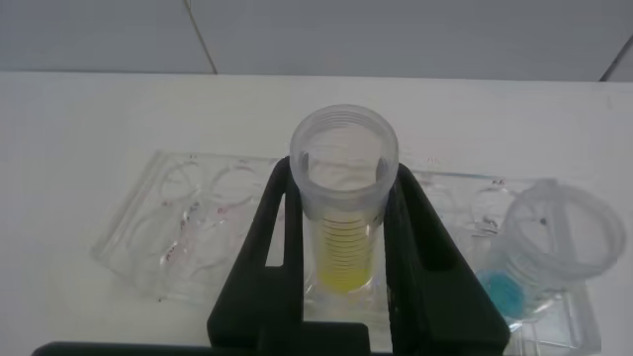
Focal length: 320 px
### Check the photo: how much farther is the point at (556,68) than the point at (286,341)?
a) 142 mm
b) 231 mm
b

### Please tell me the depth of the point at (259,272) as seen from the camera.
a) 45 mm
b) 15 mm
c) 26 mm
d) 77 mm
d

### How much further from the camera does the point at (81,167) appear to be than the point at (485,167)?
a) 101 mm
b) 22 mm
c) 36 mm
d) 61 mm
d

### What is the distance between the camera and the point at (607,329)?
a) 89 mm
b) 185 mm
b

